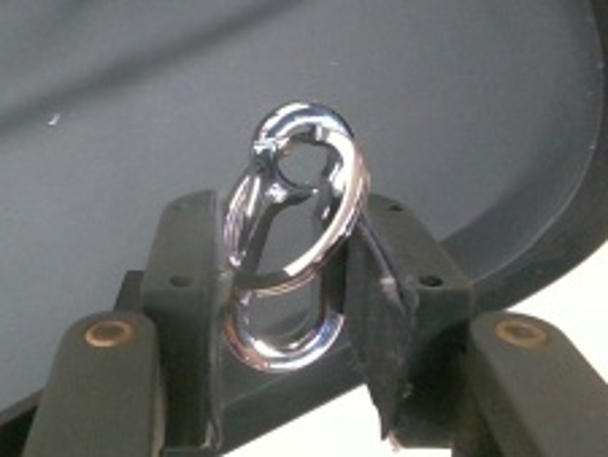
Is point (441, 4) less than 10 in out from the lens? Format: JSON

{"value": true}

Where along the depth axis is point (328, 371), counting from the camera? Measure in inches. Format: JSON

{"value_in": 7.1}

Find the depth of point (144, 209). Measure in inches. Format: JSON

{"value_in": 6.9}

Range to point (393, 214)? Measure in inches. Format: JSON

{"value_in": 4.0}

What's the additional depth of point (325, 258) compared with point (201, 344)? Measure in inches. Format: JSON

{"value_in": 1.1}

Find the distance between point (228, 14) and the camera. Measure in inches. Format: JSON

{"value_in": 7.1}

